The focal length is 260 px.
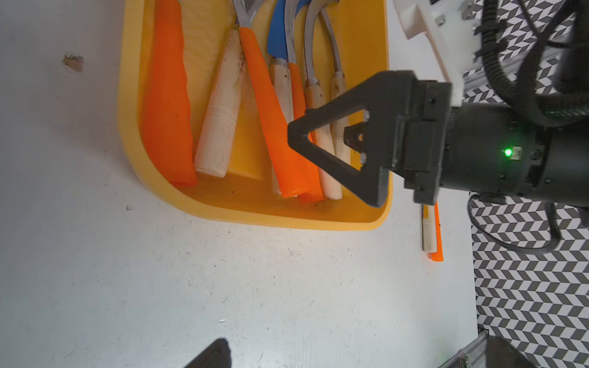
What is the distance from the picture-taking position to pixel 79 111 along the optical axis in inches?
7.87

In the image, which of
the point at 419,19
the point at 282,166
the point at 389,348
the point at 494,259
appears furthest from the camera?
the point at 494,259

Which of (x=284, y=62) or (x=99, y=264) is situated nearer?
(x=99, y=264)

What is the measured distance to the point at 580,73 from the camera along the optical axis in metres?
0.110

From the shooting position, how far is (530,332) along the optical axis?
544mm

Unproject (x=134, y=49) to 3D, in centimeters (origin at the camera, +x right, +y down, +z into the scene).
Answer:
(-8.1, -6.6, 15.4)

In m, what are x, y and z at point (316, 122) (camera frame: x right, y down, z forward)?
(0.016, -0.038, 0.170)

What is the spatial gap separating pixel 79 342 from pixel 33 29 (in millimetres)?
184

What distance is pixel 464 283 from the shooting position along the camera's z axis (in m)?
0.567

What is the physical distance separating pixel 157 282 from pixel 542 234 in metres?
0.820

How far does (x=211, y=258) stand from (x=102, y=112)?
0.127m

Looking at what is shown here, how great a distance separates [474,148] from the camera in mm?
142

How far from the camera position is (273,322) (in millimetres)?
263

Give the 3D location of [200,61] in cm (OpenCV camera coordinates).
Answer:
(-8.1, -10.3, 25.3)

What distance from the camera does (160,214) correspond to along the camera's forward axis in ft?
0.719

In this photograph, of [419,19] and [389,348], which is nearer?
[419,19]

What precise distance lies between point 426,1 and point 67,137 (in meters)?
0.243

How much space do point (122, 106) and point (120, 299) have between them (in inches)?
4.92

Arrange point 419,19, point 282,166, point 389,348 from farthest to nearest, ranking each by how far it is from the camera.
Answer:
point 389,348 → point 282,166 → point 419,19

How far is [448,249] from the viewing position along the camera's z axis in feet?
1.766

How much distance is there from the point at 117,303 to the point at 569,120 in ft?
0.982

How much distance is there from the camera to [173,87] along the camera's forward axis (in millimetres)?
226
